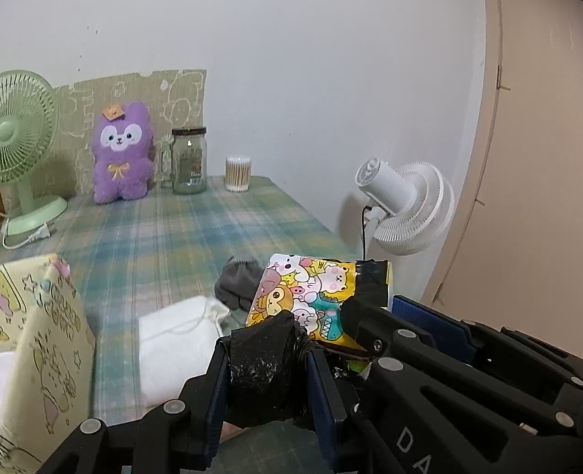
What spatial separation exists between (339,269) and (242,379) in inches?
3.25

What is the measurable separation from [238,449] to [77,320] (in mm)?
155

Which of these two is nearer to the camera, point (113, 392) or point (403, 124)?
point (113, 392)

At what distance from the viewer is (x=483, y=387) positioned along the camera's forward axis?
0.173 ft

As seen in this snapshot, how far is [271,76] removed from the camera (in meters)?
0.63

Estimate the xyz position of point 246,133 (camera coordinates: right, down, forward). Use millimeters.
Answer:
(-107, -264, 675)

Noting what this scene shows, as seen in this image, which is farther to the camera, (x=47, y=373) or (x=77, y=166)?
(x=77, y=166)

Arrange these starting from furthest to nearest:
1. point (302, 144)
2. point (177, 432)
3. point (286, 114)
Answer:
point (302, 144)
point (286, 114)
point (177, 432)

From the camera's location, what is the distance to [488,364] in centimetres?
9.1

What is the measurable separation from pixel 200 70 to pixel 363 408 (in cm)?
69.8

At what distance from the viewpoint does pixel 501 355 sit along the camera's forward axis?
86 millimetres

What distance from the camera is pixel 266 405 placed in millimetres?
92

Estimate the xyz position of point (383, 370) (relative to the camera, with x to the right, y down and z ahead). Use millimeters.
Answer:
(24, 32, 62)

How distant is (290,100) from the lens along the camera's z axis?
678 mm

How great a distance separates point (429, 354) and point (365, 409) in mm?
26

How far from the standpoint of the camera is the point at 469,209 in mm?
1037

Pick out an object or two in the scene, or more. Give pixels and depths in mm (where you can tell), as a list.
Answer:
- folded white cloth (177, 346): 189 mm
- cartoon-print pack (302, 300): 147 mm
- green fan (7, 135)
- grey sock (238, 282): 262 mm
- bench (181, 223): 439 mm
- yellow fabric bin (16, 328)

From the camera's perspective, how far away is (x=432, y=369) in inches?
2.64
